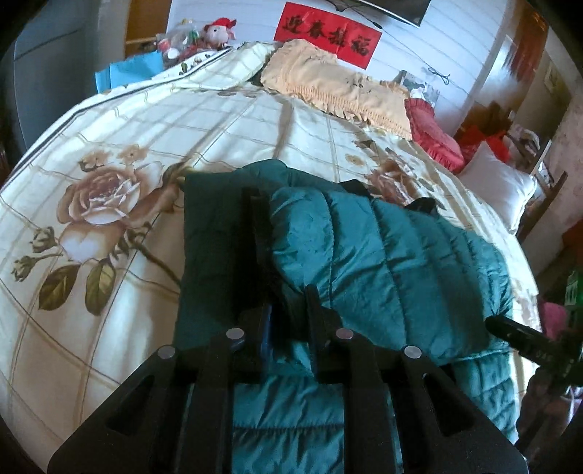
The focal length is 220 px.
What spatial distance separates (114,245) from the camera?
0.589ft

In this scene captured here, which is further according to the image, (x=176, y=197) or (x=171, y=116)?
(x=171, y=116)

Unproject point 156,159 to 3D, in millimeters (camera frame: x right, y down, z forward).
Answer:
(-191, -114, 270)

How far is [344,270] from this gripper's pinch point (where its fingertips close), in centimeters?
3.9

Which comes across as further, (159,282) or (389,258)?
(159,282)

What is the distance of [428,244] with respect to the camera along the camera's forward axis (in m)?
0.18

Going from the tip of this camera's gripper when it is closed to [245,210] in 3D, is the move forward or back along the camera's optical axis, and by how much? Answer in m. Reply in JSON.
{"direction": "forward", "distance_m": 0.046}

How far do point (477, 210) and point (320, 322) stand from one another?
2.192 feet

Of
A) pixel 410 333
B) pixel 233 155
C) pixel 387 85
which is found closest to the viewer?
pixel 410 333

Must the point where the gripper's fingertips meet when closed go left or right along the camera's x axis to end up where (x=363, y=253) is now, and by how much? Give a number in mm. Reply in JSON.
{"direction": "right", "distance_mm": 52}

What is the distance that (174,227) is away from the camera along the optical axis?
0.692 ft

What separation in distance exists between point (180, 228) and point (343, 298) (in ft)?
0.57

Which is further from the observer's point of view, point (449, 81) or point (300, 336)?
point (449, 81)

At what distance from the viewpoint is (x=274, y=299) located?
0.376ft

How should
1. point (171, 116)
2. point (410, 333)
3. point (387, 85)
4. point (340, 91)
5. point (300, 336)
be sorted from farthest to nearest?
point (387, 85), point (340, 91), point (171, 116), point (410, 333), point (300, 336)

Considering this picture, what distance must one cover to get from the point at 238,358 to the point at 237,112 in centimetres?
47.3

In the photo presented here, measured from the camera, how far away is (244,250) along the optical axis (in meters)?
0.15

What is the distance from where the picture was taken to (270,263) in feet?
0.40

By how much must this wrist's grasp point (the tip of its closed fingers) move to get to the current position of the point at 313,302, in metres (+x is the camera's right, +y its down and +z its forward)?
(0.011, -0.007, -0.036)

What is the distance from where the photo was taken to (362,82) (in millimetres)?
746

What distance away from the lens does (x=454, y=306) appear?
0.14m

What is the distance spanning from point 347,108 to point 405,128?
0.26 meters

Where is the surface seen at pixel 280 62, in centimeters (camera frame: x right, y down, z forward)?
(-3.3, -68.6, 68.1)

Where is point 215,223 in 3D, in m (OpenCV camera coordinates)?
(-0.056, -0.012, 0.168)

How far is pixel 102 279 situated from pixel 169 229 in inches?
3.51

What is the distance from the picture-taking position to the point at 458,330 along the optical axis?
129 millimetres

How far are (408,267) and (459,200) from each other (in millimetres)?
503
